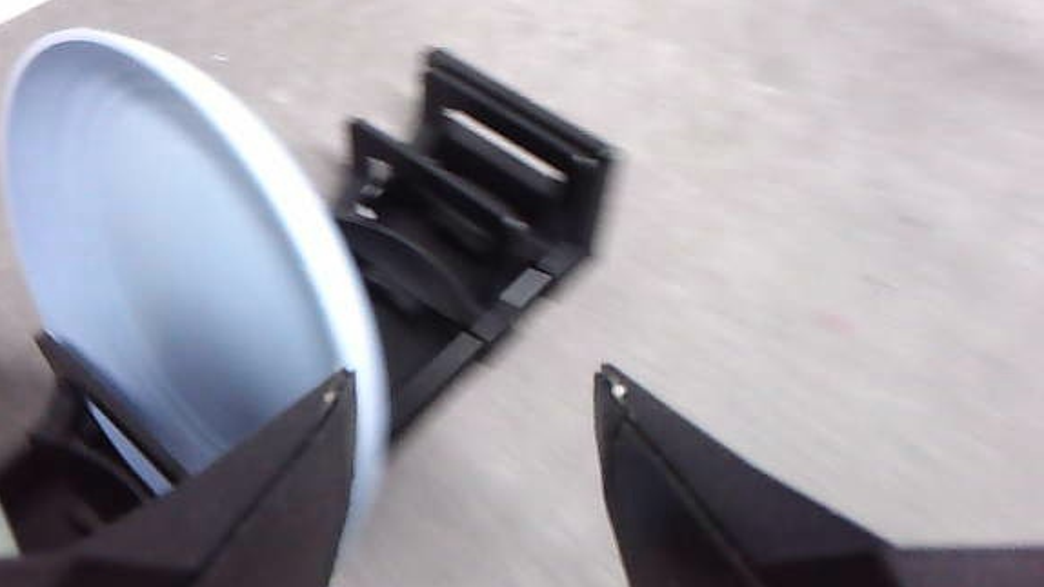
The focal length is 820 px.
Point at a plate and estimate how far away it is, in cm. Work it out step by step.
Location: (184, 255)
Edge pixels: (11, 84), (383, 455)
Size in the image = sqrt((383 - 11)^2 + (455 - 84)^2) = 525 px
Physical size ≈ 18.0 cm
Depth = focal length * physical size / size in the image = 820 * 18.0 / 525 = 28.1 cm
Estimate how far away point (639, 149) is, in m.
0.489
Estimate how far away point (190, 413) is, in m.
0.331
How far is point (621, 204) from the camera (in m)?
0.461
